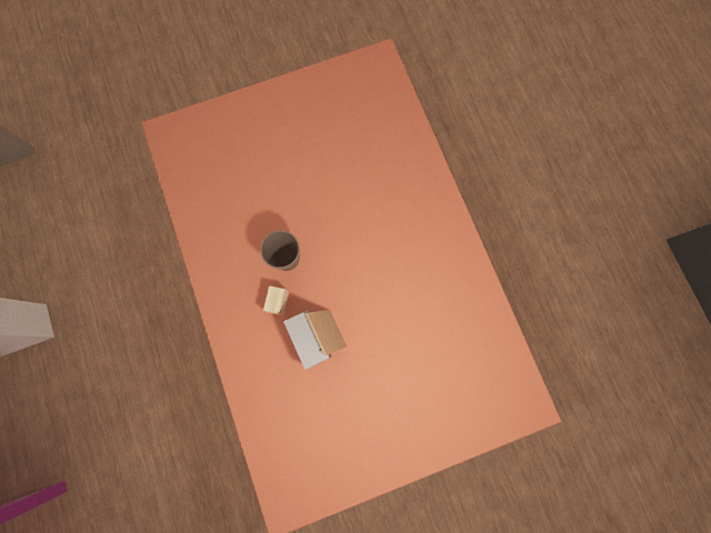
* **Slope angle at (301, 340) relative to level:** 0 deg
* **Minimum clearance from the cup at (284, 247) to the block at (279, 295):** 37 mm
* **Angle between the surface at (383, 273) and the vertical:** 90 deg
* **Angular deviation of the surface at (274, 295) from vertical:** 90 deg
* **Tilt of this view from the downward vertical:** 11 deg
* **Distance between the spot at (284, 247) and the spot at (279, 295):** 123 mm
